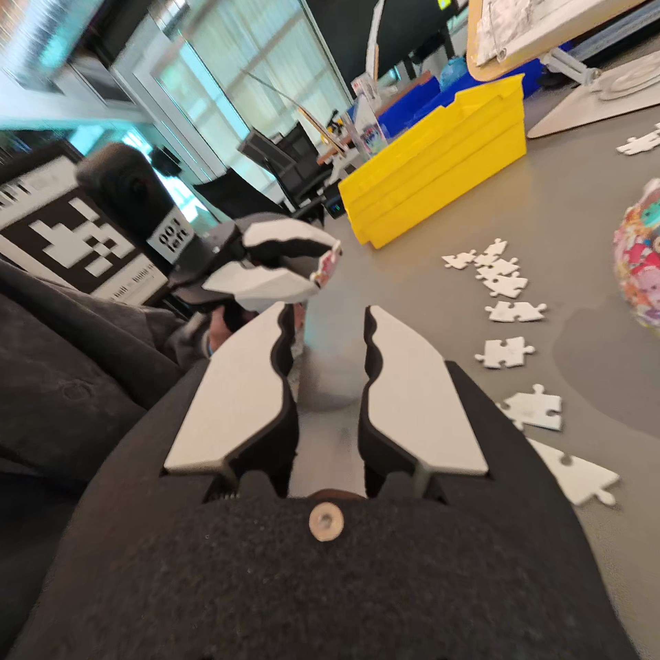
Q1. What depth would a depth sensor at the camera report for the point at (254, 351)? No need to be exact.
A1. 0.09 meters.

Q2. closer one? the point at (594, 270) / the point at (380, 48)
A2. The point at (594, 270).

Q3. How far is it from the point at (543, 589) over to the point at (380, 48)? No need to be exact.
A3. 3.89 meters.

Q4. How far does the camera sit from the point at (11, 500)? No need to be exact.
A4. 0.19 meters.

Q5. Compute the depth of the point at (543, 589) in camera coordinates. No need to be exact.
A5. 0.04 meters.

